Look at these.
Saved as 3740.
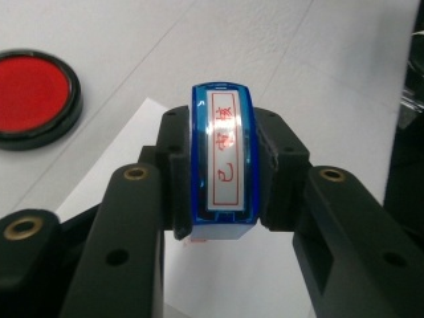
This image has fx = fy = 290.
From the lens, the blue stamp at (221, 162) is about 9 cm away.
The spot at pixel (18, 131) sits 16 cm from the camera.
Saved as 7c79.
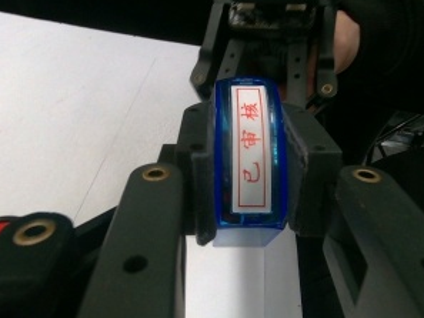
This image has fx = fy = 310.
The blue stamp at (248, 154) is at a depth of 10 cm.
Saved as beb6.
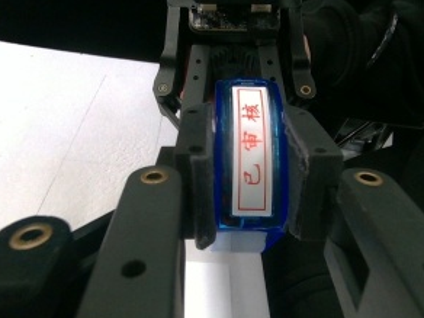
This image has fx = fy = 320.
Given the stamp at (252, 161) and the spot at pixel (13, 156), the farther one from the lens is the spot at pixel (13, 156).
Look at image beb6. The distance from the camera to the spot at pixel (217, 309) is 24 cm.
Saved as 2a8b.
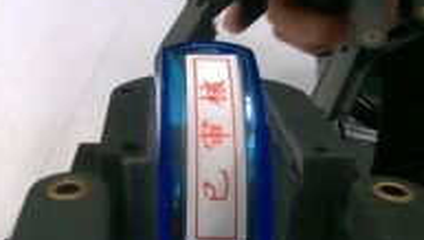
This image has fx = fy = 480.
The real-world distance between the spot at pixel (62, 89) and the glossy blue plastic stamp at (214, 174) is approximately 32 cm.
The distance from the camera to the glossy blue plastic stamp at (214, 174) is 9 cm.
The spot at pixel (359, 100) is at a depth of 88 cm.
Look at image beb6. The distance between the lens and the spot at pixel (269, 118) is 10 cm.
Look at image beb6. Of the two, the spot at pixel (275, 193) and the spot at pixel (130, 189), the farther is the spot at pixel (275, 193).
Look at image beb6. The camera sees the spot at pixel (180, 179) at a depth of 8 cm.
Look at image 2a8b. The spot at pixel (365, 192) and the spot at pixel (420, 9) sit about 13 cm from each other.
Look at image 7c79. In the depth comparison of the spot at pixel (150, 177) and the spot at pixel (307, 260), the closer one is the spot at pixel (150, 177).
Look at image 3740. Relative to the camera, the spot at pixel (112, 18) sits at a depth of 23 cm.
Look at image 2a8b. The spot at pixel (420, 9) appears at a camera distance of 18 cm.
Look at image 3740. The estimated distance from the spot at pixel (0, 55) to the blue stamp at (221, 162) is 17 cm.
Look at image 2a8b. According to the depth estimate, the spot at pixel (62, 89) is 39 cm from the camera.
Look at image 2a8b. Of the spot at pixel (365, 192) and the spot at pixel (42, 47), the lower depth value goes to the spot at pixel (365, 192).
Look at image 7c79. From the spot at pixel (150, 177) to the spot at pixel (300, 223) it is 4 cm.
